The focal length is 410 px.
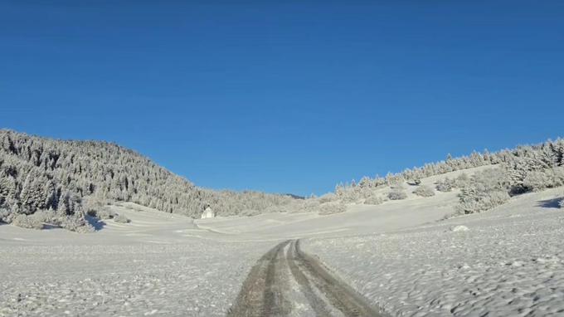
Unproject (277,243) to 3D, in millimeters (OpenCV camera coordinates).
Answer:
(-430, 8011, 38969)

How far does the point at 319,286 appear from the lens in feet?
39.6

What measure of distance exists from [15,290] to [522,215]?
34.5 m

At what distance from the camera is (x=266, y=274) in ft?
50.8

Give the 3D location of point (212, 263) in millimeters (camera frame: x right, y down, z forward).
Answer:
(-3404, 5157, 20328)

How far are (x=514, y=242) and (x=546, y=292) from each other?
9.90 metres

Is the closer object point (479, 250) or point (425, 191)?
point (479, 250)

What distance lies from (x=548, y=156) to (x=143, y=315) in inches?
2170

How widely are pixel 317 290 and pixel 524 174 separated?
46785 millimetres

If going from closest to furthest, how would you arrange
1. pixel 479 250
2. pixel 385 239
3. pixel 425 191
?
pixel 479 250
pixel 385 239
pixel 425 191

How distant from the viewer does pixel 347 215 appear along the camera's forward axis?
72.0 metres

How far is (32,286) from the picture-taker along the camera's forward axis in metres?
12.7

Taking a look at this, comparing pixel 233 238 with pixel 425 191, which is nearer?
pixel 233 238

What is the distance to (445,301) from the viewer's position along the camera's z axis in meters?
8.67

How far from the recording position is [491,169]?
6788cm

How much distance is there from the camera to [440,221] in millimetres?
45219

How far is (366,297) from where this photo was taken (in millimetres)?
10375

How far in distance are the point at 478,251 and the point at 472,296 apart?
7511mm

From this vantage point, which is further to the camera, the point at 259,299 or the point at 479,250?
the point at 479,250

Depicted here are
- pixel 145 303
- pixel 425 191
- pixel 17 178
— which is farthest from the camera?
pixel 425 191

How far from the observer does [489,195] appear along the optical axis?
47.3m

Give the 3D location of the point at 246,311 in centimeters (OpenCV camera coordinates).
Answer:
(-78, 340, 919)

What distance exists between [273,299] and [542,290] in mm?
5841
